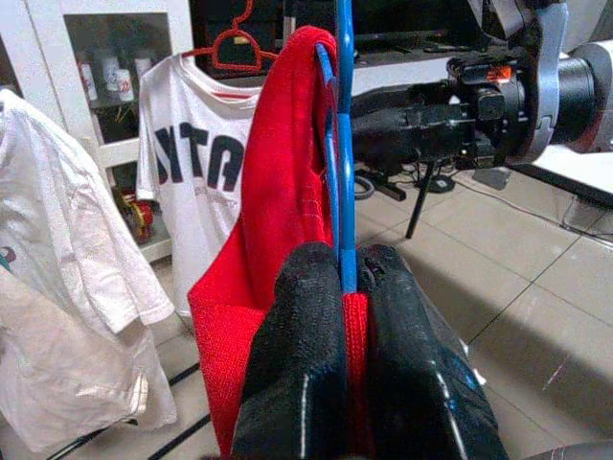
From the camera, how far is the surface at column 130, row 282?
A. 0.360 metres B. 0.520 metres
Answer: B
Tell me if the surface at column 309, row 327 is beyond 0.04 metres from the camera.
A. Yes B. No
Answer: A
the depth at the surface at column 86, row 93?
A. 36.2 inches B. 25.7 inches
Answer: A
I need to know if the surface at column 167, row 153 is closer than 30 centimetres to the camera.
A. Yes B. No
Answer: B
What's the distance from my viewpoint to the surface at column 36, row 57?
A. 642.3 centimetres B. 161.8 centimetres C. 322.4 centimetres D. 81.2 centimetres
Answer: D
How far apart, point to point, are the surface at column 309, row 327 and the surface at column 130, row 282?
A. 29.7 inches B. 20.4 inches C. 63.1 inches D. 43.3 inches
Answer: B
